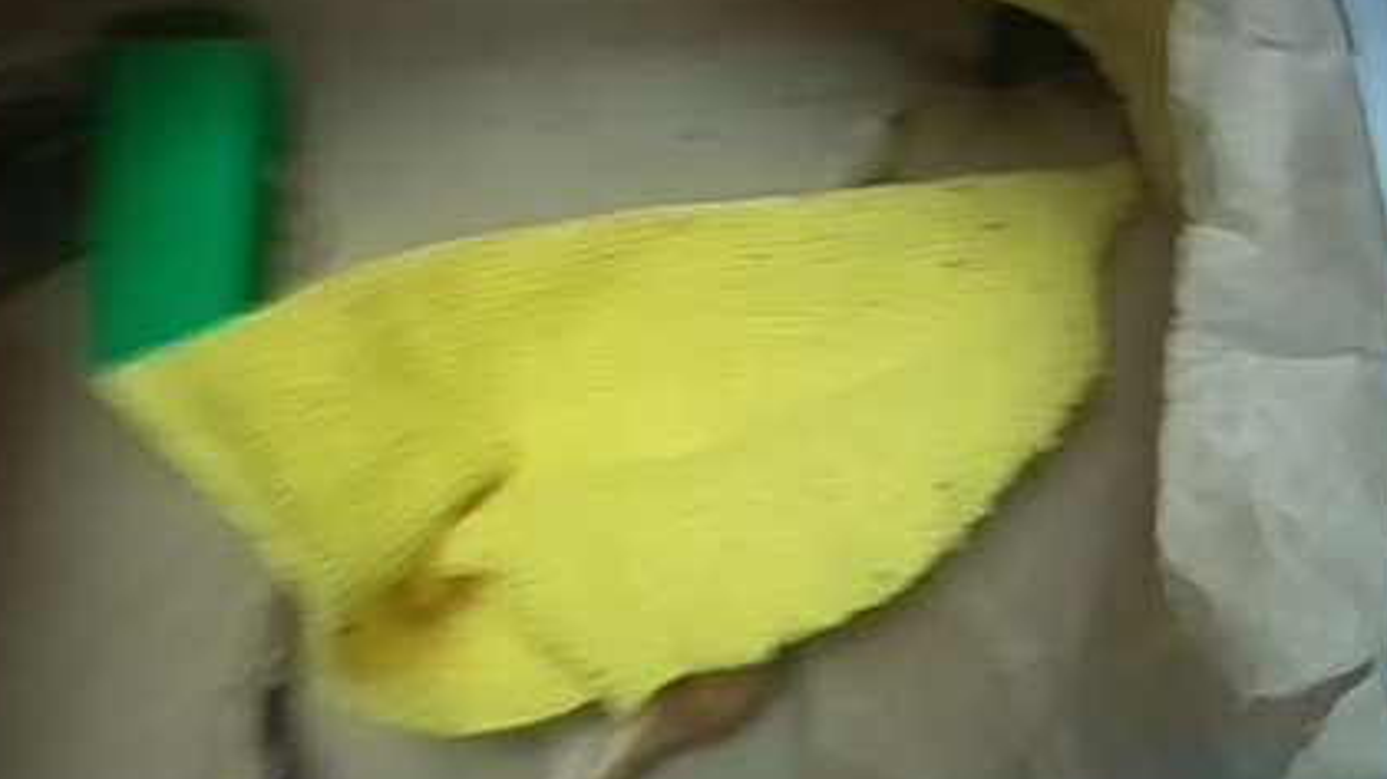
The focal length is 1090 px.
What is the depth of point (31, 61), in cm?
20.1
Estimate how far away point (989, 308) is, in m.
0.197
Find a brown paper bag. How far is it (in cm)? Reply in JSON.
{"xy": [1243, 377], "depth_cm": 12.0}
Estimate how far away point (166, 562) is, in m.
0.212
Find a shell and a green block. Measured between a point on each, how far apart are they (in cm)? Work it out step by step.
Shell: pixel (625, 764), depth ≈ 21.0 cm
Green block: pixel (179, 183), depth ≈ 19.7 cm
Offset across the image ≈ 13.6 cm
Depth offset = 21.0 - 19.7 = 1.3 cm
Total distance = √(offset across the image² + depth offset²) = √(13.6² + 1.3²) = 13.7 cm
